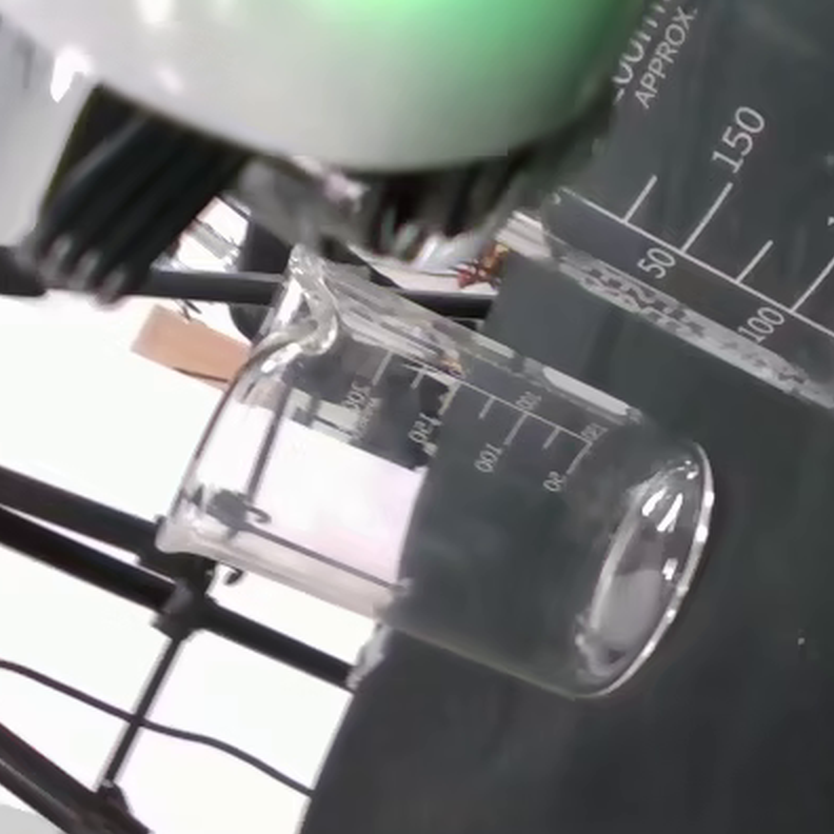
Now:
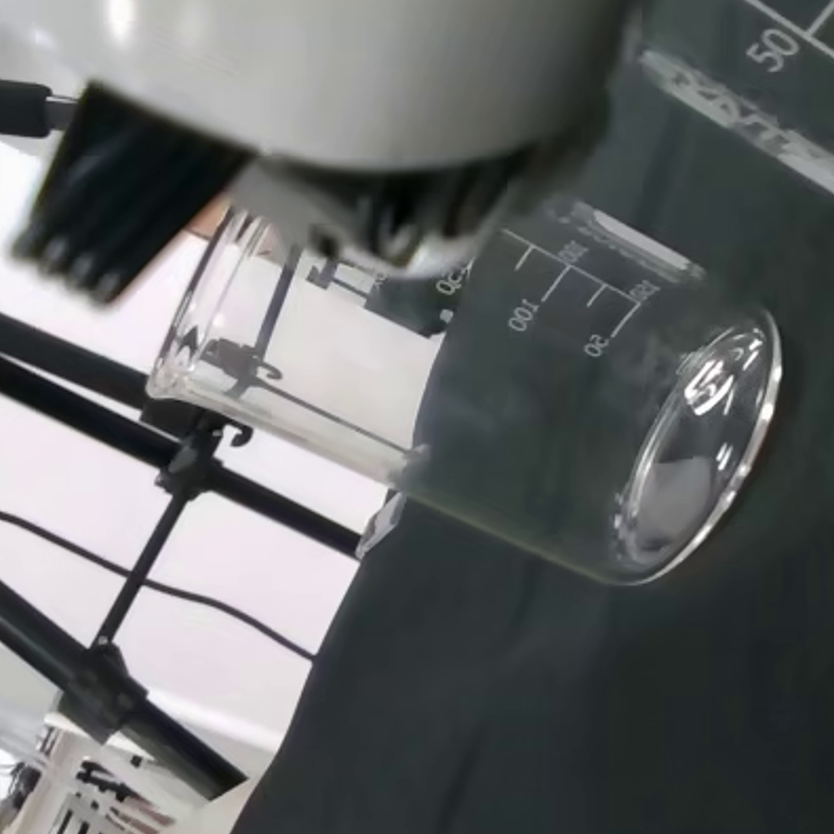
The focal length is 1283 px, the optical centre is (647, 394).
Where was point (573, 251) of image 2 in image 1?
[529, 400]
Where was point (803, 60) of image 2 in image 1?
[680, 268]
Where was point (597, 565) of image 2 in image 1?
[563, 681]
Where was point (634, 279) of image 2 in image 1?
[584, 421]
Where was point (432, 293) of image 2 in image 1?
[408, 439]
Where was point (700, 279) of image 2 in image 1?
[639, 421]
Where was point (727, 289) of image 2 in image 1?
[662, 429]
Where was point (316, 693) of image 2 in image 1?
[314, 821]
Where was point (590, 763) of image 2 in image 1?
out of view
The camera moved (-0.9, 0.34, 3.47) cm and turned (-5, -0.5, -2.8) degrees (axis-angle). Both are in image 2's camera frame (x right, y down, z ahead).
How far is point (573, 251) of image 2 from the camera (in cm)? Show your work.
Match in image 1: (529, 400)
Lens distortion: small
Corrected for the turn = (529, 400) rotated by (5, 0.5, 2.8) degrees = (542, 282)
Shift in x = 542 - 573 = -31 px
Pixels from centre = 542 - 647 = -105 px
Depth = (focal length * move right - pixels from centre * move ahead) / shift = (1283 * (-0.9) - (-105) * 3.47) / (-31) = (-1154.7 - (-364.35)) / (-31) = -790.35 / (-31) = 25.5 cm
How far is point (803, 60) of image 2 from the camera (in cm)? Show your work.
Match in image 1: (680, 268)
Lens distortion: small
Corrected for the turn = (680, 268) rotated by (5, 0.5, 2.8) degrees = (701, 156)
Shift in x = 701 - 803 = -102 px
Pixels from centre = 701 - 647 = 54 px
Depth = (focal length * move right - pixels from centre * move ahead) / shift = (1283 * (-0.9) - 54 * 3.47) / (-102) = (-1154.7 - 187.38) / (-102) = -1342.08 / (-102) = 13.2 cm
